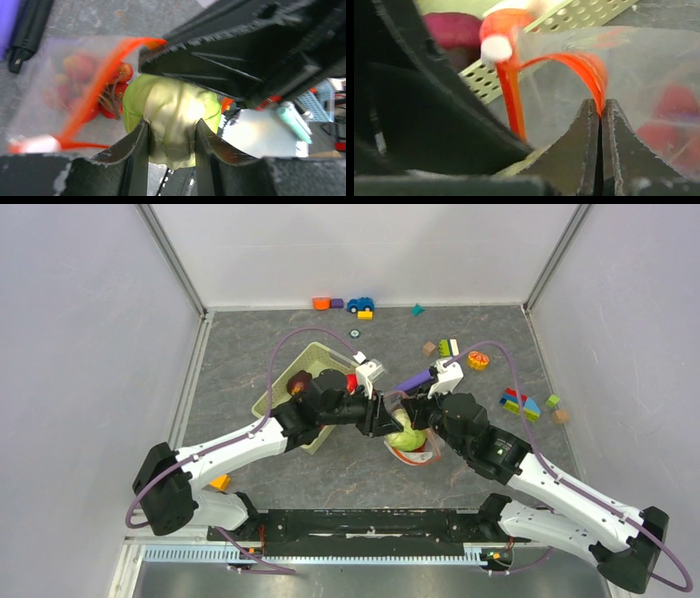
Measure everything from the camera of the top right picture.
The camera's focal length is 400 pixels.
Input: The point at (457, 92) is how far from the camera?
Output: ~16.2 cm.
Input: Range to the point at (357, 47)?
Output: ~15.7 cm.
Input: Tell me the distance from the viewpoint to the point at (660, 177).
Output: ~7.7 cm.
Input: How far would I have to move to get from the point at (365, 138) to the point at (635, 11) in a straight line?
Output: ~30.7 cm.
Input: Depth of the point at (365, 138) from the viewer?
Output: ~17.7 cm.
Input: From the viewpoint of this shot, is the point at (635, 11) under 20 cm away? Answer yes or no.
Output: No.
